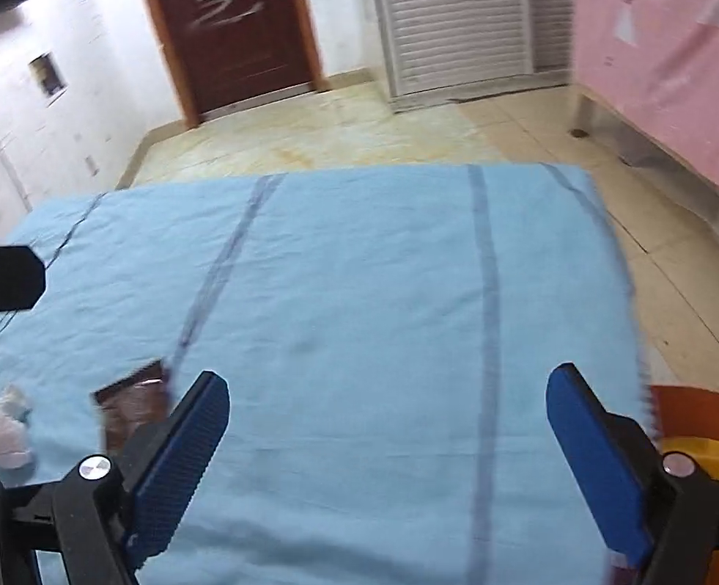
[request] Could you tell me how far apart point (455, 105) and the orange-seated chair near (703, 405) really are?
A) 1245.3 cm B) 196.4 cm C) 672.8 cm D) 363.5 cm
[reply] B) 196.4 cm
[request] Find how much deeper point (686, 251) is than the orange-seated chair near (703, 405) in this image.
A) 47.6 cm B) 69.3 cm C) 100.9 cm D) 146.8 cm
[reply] B) 69.3 cm
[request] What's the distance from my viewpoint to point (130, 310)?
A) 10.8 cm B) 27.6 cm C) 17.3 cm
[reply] B) 27.6 cm
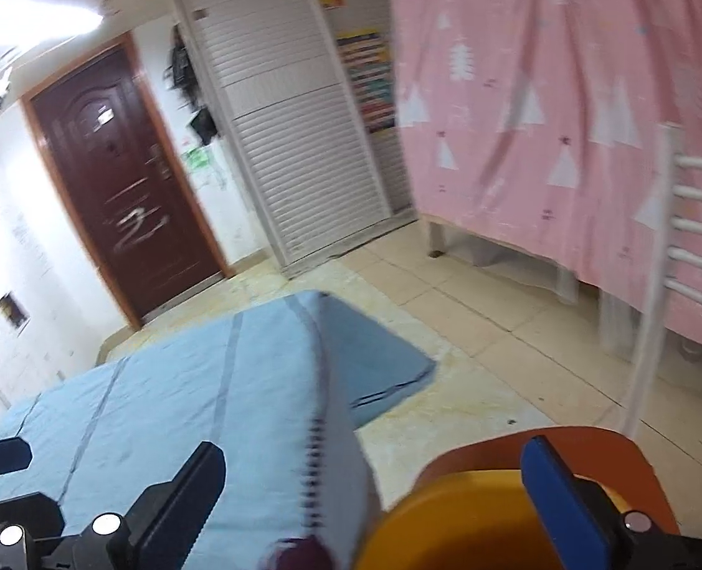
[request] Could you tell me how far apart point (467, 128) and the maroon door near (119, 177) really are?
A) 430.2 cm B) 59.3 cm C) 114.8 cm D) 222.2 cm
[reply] D) 222.2 cm
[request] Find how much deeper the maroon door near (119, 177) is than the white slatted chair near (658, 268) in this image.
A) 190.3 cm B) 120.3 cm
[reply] A) 190.3 cm
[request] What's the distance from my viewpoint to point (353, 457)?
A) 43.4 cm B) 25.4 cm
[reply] B) 25.4 cm
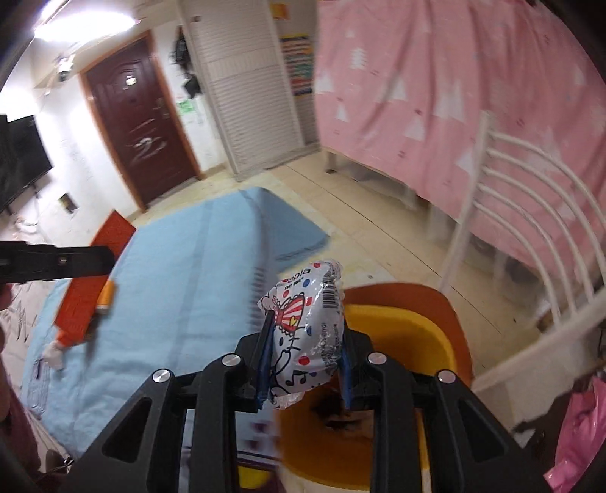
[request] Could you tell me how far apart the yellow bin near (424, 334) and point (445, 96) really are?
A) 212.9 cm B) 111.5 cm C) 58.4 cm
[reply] B) 111.5 cm
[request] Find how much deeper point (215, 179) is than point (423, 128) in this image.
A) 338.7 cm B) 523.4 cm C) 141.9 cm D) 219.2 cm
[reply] C) 141.9 cm
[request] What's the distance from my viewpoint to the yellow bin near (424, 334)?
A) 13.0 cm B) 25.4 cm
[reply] B) 25.4 cm
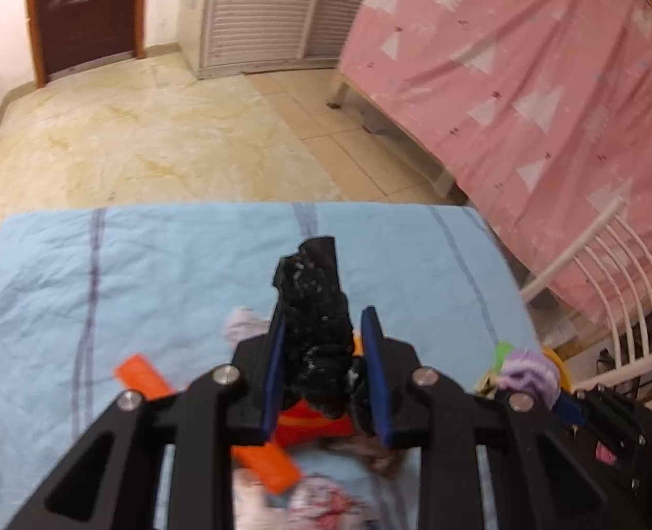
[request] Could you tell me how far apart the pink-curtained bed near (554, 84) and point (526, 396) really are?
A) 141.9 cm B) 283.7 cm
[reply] A) 141.9 cm
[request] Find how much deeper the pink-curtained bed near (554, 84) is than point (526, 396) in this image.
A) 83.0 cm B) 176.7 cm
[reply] A) 83.0 cm
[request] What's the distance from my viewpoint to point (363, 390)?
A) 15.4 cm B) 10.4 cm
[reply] B) 10.4 cm
